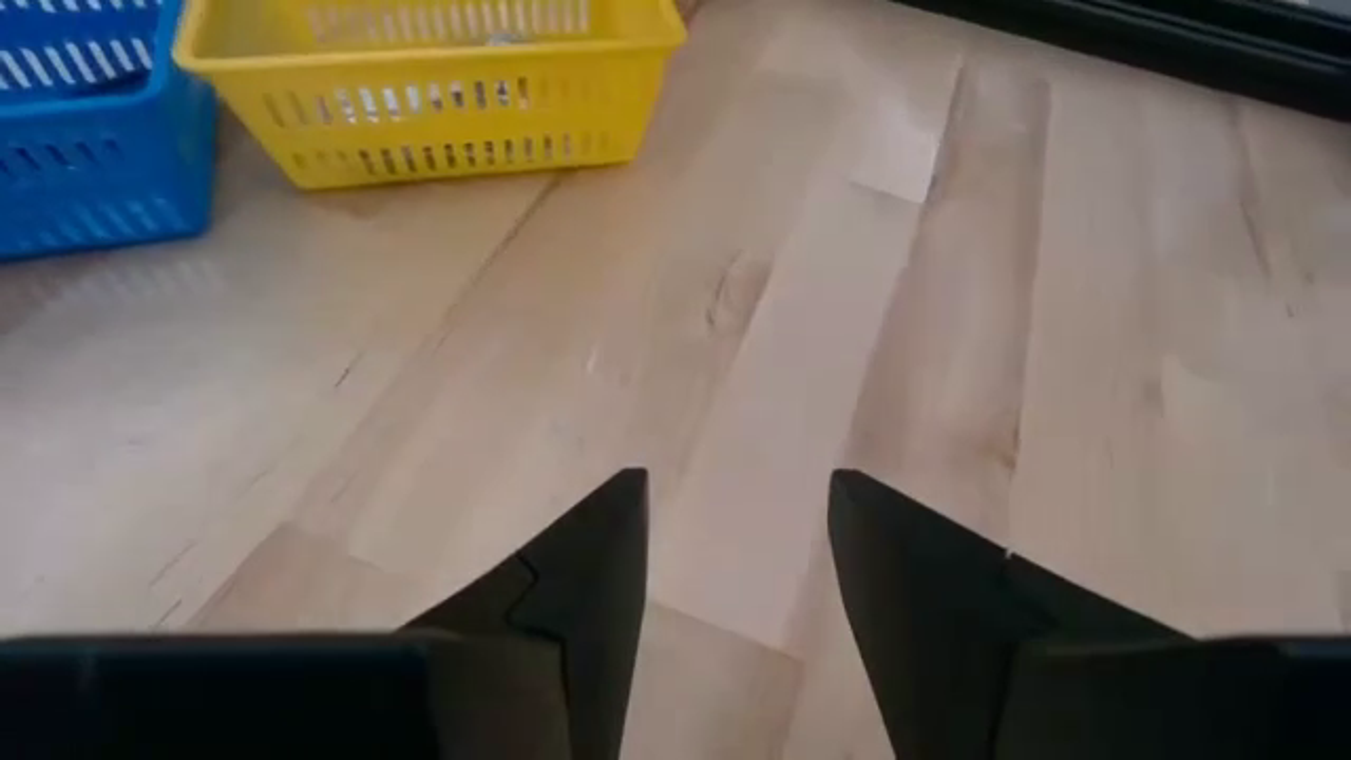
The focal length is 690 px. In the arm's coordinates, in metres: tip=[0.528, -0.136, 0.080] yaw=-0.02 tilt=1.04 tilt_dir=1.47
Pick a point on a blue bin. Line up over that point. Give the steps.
Blue bin: at (106, 112)
Where the gripper would land: (683, 655)
Gap right in the image ≈ -0.163 m
Gap up in the image ≈ 0.117 m
Image right, in the arm's axes = (cos(yaw), sin(yaw)) = (cos(-0.02), sin(-0.02)) = (1.000, -0.020)
Image up, in the arm's axes = (-sin(yaw), cos(yaw)) = (0.020, 1.000)
Move = gap right × image right + gap up × image up = -0.163 × (1.000, -0.020) + 0.117 × (0.020, 1.000) = (-0.161, 0.120) m
New position = tip + move = (0.528, -0.136) + (-0.161, 0.120) = (0.367, -0.016) m
Distance to move = √((-0.161)² + 0.120²) = 0.201 m
Lined up before moving (within 0.02 m)? 0.201 ≥ 0.02, so no
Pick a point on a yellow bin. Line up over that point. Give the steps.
Yellow bin: at (387, 91)
Where the gripper would land: (683, 655)
Gap right in the image ≈ -0.101 m
Gap up in the image ≈ 0.154 m
Image right, in the arm's axes = (cos(yaw), sin(yaw)) = (cos(-0.02), sin(-0.02)) = (1.000, -0.020)
Image up, in the arm's axes = (-sin(yaw), cos(yaw)) = (0.020, 1.000)
Move = gap right × image right + gap up × image up = -0.101 × (1.000, -0.020) + 0.154 × (0.020, 1.000) = (-0.098, 0.156) m
New position = tip + move = (0.528, -0.136) + (-0.098, 0.156) = (0.430, 0.020) m
Distance to move = √((-0.098)² + 0.156²) = 0.184 m
Lined up before moving (within 0.02 m)? 0.184 ≥ 0.02, so no
